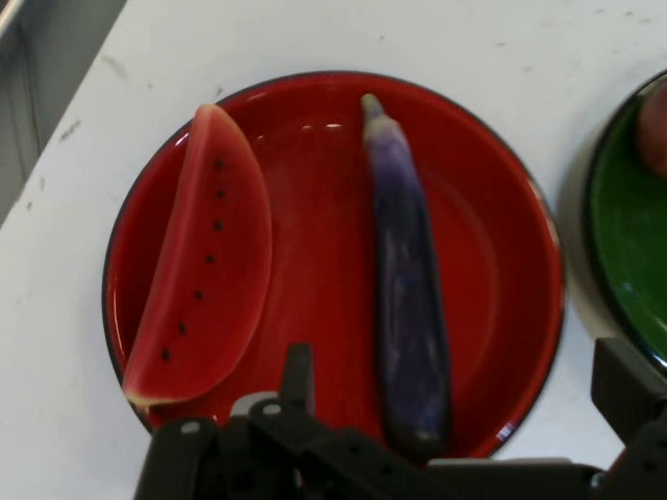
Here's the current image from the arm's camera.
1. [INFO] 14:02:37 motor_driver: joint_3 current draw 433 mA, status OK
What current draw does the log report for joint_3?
The log reports a current draw of 433 mA for joint_3.
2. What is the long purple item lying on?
A red plate
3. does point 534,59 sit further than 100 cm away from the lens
no
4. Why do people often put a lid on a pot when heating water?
A lid traps heat and steam, so the water boils faster and uses less energy.
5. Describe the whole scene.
A red dish with a dark rim sits on a scuffed white surface, holding a watermelon slice and an eggplant. Part of a green dish with a reddish round item shows at the right edge. Black gripper parts reach in along the bottom of the view.
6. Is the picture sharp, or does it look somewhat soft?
The picture looks slightly soft, though the main objects are still easy to make out.
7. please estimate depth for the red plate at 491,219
35.9 cm
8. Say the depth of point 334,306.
36.1 cm
